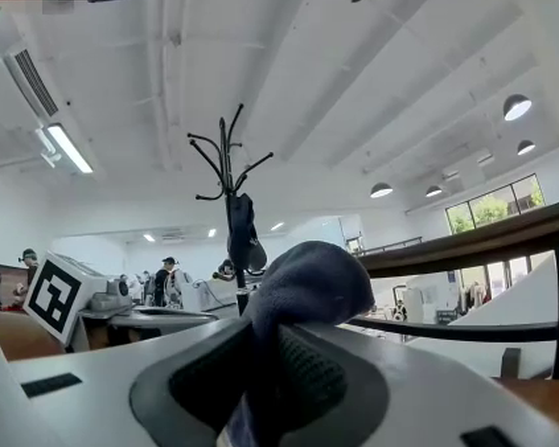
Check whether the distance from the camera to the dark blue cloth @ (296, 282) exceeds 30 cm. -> no
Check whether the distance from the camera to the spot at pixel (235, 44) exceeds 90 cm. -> yes
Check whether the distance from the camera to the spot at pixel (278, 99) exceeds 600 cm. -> no
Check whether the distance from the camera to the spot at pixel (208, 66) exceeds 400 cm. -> no
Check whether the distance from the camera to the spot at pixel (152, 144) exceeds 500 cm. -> no
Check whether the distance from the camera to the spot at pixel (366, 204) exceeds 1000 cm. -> no
